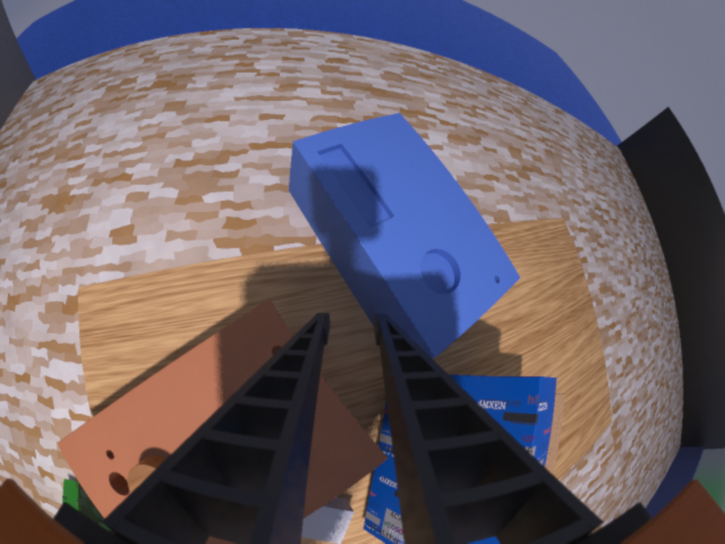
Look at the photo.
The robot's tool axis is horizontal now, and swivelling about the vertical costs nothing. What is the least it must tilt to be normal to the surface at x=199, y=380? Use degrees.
90 deg
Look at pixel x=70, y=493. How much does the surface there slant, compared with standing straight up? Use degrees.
0 deg
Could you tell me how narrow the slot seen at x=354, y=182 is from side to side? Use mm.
22 mm
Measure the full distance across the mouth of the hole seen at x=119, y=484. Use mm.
18 mm
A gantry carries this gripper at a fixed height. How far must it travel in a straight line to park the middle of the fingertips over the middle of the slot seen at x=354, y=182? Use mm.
102 mm
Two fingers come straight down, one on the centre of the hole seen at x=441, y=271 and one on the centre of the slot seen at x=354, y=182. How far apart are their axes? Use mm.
87 mm
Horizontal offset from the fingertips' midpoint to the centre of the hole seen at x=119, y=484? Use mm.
188 mm
